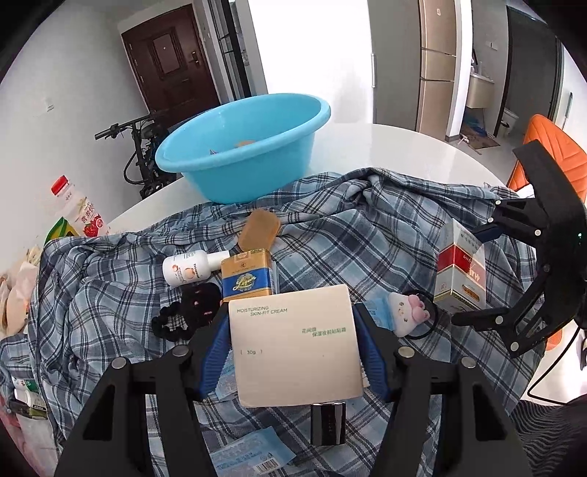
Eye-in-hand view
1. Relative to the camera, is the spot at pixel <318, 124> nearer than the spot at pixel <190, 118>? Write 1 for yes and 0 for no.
1
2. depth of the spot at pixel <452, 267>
Its depth is about 15.3 centimetres.
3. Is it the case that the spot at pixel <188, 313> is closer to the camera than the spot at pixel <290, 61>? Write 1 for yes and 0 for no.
1
